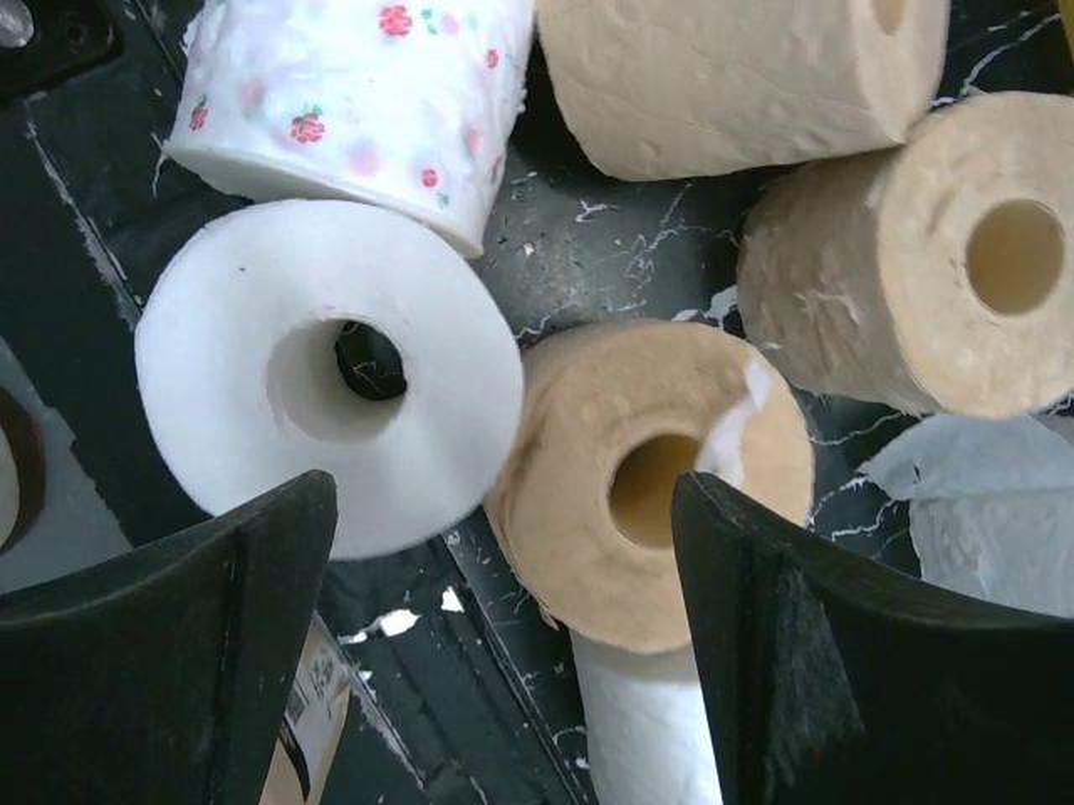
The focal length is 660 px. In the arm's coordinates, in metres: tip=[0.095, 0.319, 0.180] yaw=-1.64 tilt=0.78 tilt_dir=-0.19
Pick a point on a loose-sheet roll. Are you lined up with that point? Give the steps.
Loose-sheet roll: at (252, 406)
Where the gripper would land, going straight down: (486, 446)
Error right in the image ≈ -0.067 m
Error up in the image ≈ 0.012 m
Image right, in the arm's axes = (cos(yaw), sin(yaw)) = (cos(-1.64), sin(-1.64)) = (-0.069, -0.998)
Image up, in the arm's axes = (-sin(yaw), cos(yaw)) = (0.998, -0.069)
Move = error right × image right + error up × image up = -0.067 × (-0.069, -0.998) + 0.012 × (0.998, -0.069) = (0.017, 0.066) m
New position = tip + move = (0.095, 0.319) + (0.017, 0.066) = (0.112, 0.385) m
Distance to move = √(0.017² + 0.066²) = 0.068 m
Lined up (within 0.02 m)? 0.068 ≥ 0.02, so no
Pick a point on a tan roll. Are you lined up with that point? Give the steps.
Tan roll: at (635, 403)
Where the gripper would land, going straight down: (486, 446)
Error right in the image ≈ 0.048 m
Error up in the image ≈ 0.011 m
Image right, in the arm's axes = (cos(yaw), sin(yaw)) = (cos(-1.64), sin(-1.64)) = (-0.069, -0.998)
Image up, in the arm's axes = (-sin(yaw), cos(yaw)) = (0.998, -0.069)
Move = error right × image right + error up × image up = 0.048 × (-0.069, -0.998) + 0.011 × (0.998, -0.069) = (0.008, -0.049) m
New position = tip + move = (0.095, 0.319) + (0.008, -0.049) = (0.103, 0.270) m
Distance to move = √(0.008² + (-0.049)²) = 0.050 m
Lined up (within 0.02 m)? 0.050 ≥ 0.02, so no
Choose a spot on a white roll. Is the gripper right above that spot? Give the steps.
White roll: at (386, 104)
Where the gripper would land, going straight down: (486, 446)
Error right in the image ≈ -0.029 m
Error up in the image ≈ 0.102 m
Image right, in the arm's axes = (cos(yaw), sin(yaw)) = (cos(-1.64), sin(-1.64)) = (-0.069, -0.998)
Image up, in the arm's axes = (-sin(yaw), cos(yaw)) = (0.998, -0.069)
Move = error right × image right + error up × image up = -0.029 × (-0.069, -0.998) + 0.102 × (0.998, -0.069) = (0.104, 0.022) m
New position = tip + move = (0.095, 0.319) + (0.104, 0.022) = (0.199, 0.341) m
Distance to move = √(0.104² + 0.022²) = 0.106 m
Lined up (within 0.02 m)? 0.106 ≥ 0.02, so no
